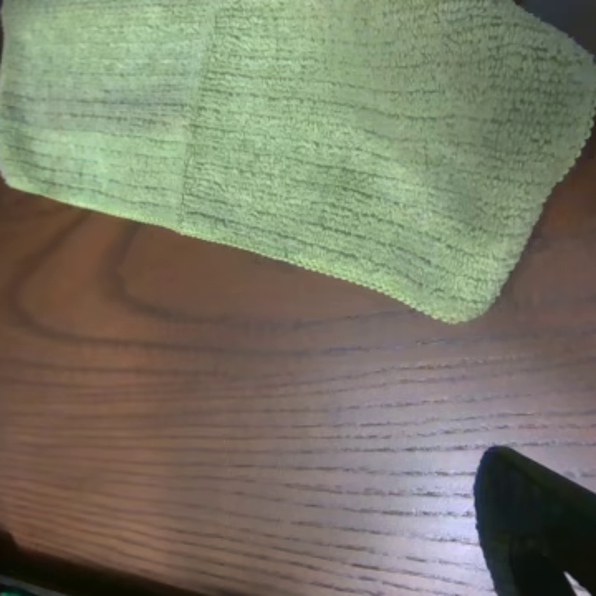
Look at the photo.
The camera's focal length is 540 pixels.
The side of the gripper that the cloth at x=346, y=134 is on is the right.
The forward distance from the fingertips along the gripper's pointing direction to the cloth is 0.130 m.
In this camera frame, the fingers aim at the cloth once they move up.
